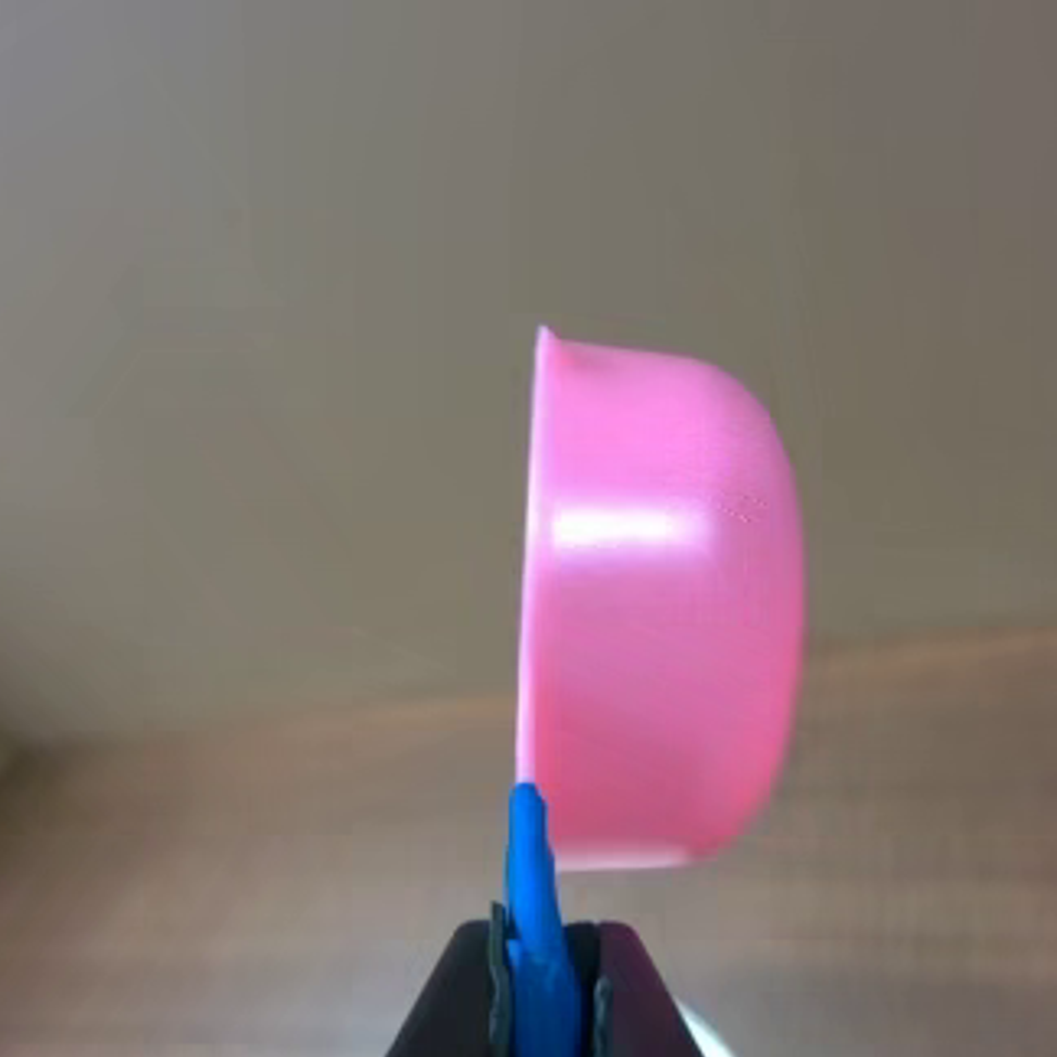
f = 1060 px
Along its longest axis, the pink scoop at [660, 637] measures 62 mm.
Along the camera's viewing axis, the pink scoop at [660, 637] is 116 mm out.
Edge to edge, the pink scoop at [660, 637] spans 31 mm.
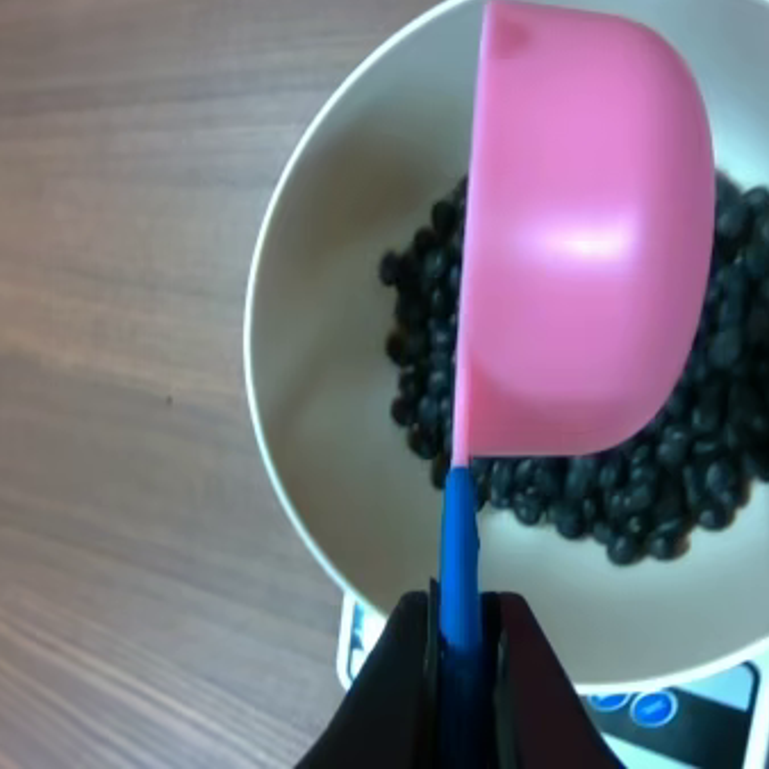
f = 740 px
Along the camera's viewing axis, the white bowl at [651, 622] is 177 mm out.
